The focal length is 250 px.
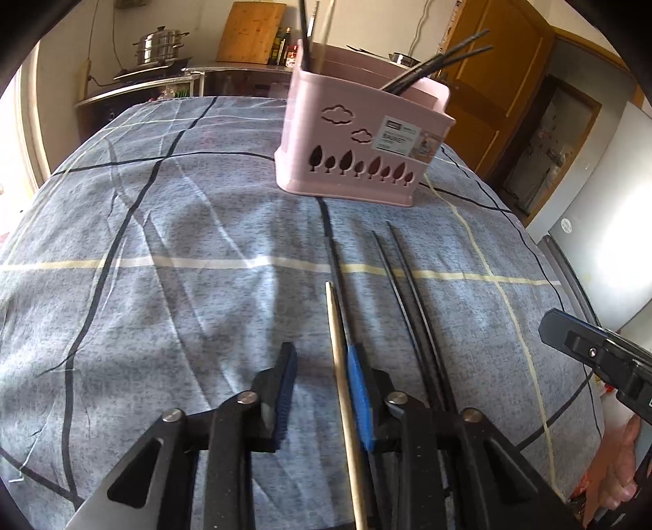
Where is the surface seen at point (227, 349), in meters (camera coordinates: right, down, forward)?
(-0.049, 0.033, 0.118)

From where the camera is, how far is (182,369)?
0.10 m

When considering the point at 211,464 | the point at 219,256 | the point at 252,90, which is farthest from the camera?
the point at 252,90

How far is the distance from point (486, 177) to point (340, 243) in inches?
79.62

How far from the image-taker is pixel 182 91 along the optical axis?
0.77 metres

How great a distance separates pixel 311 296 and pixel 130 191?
192 millimetres

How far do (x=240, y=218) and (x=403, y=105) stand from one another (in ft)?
0.53

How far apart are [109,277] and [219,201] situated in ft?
0.34

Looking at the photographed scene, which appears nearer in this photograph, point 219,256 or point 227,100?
point 219,256

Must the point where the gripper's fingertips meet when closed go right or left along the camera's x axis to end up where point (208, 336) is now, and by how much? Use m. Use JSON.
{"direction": "left", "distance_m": 0.059}

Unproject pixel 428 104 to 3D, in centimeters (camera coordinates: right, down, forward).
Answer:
(10.9, -18.7, 19.2)

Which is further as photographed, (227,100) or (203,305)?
(227,100)

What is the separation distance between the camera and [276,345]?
0.13m

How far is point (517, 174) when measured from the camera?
2.33 metres

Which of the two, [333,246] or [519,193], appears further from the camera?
[519,193]

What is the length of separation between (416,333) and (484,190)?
389 millimetres

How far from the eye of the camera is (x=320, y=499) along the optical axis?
0.08m

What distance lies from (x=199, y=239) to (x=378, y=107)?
16.8 centimetres

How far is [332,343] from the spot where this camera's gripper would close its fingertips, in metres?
0.008

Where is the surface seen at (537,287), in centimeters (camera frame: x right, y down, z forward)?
(27.8, 0.2, 23.6)

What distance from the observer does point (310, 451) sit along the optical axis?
9.9cm

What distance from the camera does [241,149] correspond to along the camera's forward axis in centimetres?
24.2

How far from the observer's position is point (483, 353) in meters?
0.16

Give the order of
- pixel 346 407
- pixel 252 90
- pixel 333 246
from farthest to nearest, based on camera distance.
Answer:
pixel 252 90, pixel 333 246, pixel 346 407

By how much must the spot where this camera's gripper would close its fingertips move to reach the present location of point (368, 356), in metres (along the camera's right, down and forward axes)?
(0.026, 0.005, 0.006)

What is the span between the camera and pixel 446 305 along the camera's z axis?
0.574 feet

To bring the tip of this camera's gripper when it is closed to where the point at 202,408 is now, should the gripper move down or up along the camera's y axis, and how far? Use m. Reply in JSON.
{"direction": "down", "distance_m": 0.023}
